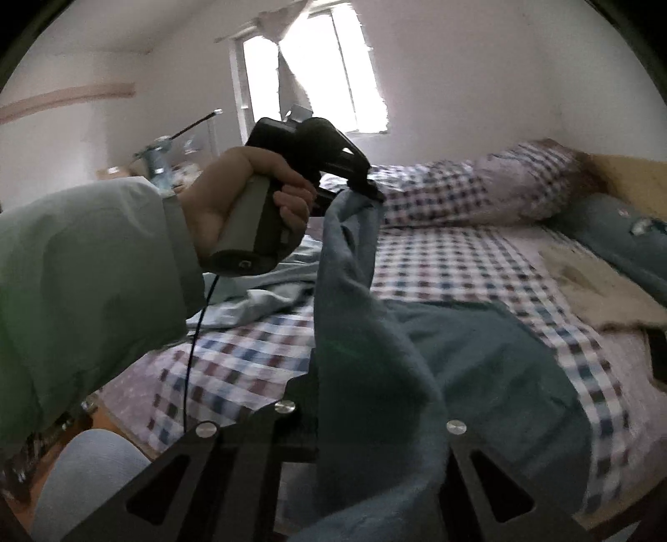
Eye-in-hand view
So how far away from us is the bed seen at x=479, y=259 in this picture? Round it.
23 inches
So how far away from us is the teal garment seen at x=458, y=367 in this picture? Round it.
10 inches
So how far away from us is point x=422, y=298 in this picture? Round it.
18 inches
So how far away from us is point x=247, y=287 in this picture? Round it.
22 inches
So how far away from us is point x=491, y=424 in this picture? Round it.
7 inches
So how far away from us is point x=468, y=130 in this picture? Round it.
42 inches
